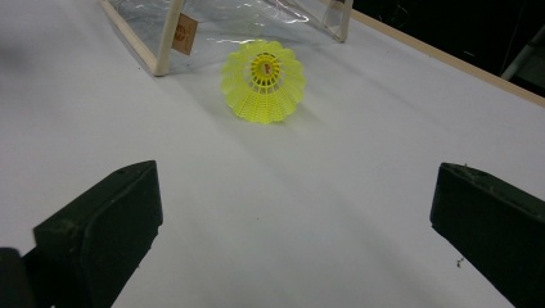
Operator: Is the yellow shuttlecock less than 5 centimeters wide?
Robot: no
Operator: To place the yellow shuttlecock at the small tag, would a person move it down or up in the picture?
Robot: up
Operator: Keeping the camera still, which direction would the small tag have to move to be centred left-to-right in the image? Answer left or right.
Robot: right
